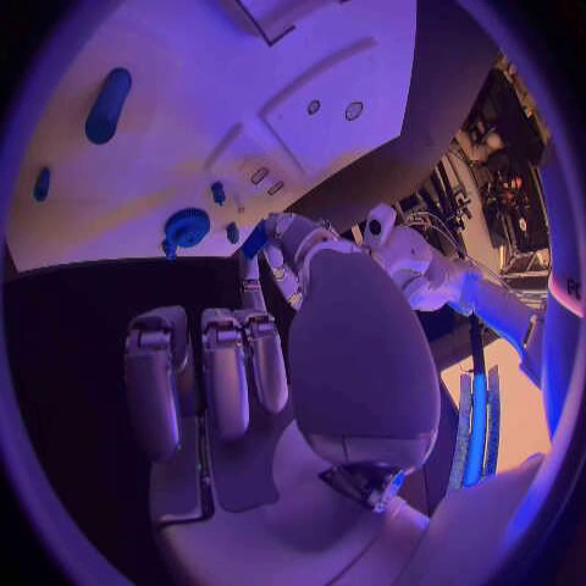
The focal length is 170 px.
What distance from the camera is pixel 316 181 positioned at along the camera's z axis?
233mm

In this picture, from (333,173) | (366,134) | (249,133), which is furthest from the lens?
(333,173)

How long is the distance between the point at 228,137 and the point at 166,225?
0.394ft

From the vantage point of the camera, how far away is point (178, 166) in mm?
113

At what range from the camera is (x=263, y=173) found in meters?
0.17

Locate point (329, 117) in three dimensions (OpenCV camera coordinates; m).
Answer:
(0.040, -0.139, 0.125)

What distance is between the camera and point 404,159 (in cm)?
24.6

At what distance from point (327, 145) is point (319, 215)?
20.3 centimetres

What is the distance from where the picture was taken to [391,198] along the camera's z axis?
44.0 cm

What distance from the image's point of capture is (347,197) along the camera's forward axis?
0.33 m

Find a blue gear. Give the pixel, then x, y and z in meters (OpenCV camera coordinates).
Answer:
(186,226), at (-0.126, -0.065, 0.173)

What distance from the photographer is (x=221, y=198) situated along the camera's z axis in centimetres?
16.1

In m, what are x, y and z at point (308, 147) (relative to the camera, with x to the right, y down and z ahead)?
(0.021, -0.131, 0.157)

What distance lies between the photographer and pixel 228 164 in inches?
5.26

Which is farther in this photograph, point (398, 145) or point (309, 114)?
point (398, 145)

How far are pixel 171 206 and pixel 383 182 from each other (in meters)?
0.42

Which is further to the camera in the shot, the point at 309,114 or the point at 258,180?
the point at 258,180

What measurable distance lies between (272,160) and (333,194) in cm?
18.5

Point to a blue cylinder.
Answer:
(108, 104)
